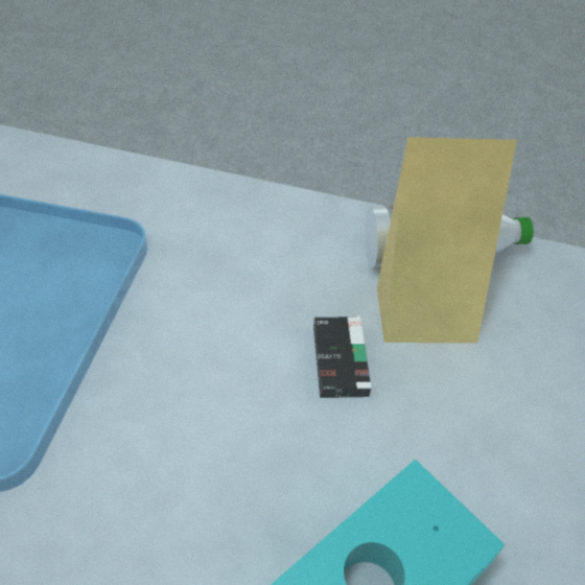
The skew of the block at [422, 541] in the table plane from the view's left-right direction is 41 degrees.
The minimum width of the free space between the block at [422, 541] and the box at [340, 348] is 0.087 m.
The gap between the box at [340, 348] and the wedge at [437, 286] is 0.023 m.
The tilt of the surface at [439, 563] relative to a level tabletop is 0 degrees.
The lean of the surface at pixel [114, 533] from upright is 90 degrees.
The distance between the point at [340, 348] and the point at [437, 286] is 0.110 m.
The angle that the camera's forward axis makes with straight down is 41 degrees.
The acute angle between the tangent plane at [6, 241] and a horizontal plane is 0 degrees.
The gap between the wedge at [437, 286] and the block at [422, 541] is 0.148 m.
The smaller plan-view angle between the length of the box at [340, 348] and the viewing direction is 6 degrees.
